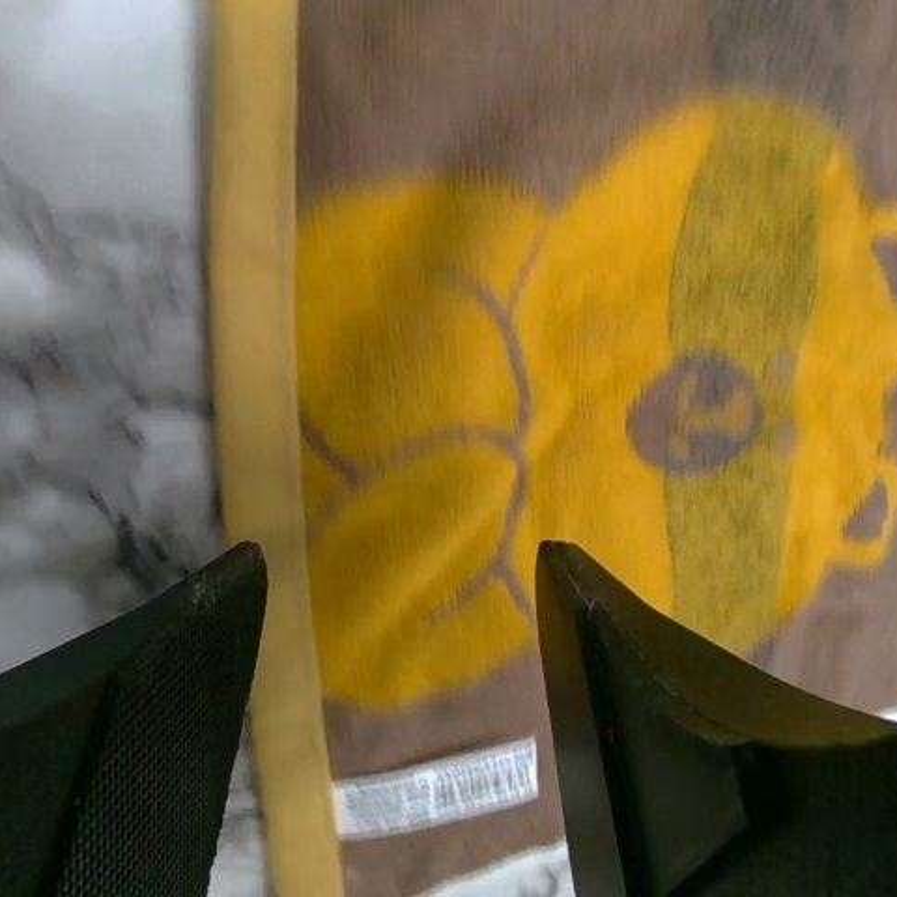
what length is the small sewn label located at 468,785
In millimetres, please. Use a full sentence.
The longest side of the small sewn label located at 468,785 is approximately 56 millimetres.
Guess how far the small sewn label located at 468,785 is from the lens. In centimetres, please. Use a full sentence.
The estimated depth of the small sewn label located at 468,785 from the camera is 21.1 centimetres.
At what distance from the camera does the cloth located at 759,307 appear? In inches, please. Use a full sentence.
The distance from the camera to the cloth located at 759,307 is 8.6 inches.
